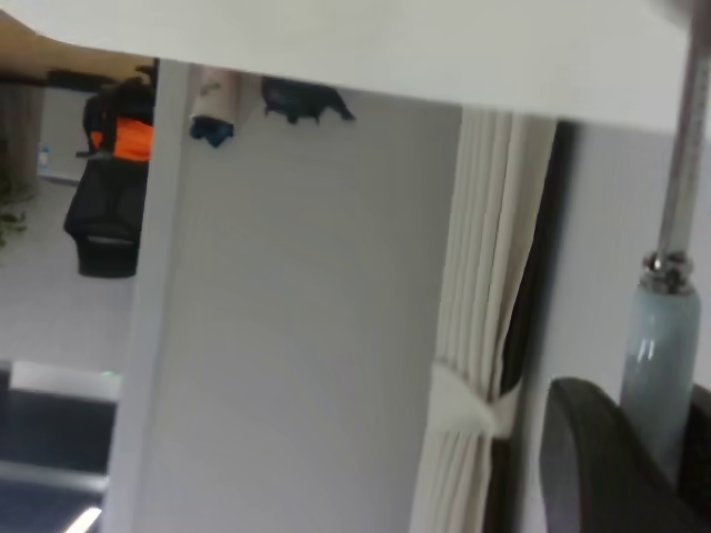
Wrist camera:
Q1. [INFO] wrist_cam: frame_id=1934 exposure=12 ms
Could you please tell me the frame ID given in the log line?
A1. 1934

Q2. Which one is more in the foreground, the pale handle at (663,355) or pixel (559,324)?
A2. The pale handle at (663,355).

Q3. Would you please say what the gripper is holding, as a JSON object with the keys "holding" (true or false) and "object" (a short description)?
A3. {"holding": true, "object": "utensil with a pale blue handle and a metal shaft"}

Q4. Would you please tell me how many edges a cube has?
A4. 12 edges

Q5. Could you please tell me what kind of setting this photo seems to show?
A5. An indoor room

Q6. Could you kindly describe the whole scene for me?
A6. Dark gripper fingers at the lower right hold a utensil with a pale handle and a metal shaft. Behind it are a cream curtain gathered with a tie, a plain grey-white panel and a white surface across the top. Further back on the left, there is a black chair with something bright orange on it.

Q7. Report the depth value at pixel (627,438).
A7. 10.3 centimetres.

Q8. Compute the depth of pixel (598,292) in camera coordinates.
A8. 100.9 centimetres.

